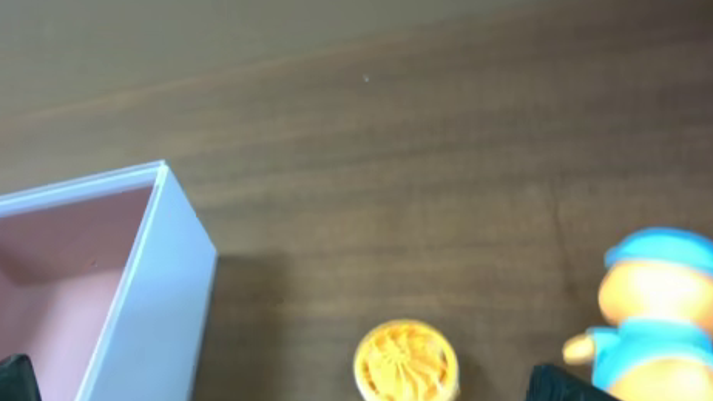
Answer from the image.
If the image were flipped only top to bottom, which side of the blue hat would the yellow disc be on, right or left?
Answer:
left
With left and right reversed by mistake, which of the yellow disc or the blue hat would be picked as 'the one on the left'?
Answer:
the blue hat
